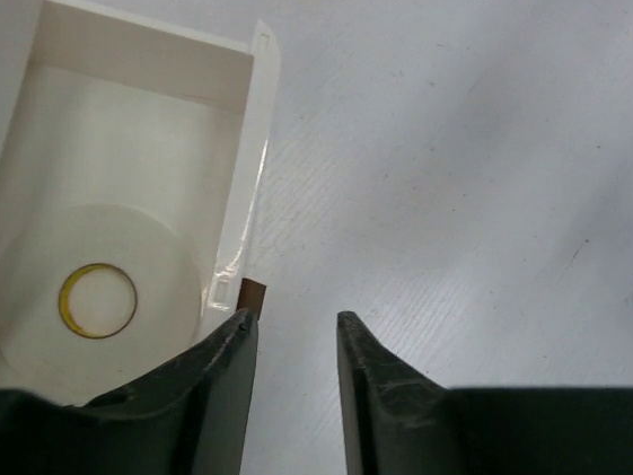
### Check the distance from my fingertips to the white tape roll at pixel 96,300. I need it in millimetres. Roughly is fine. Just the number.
167

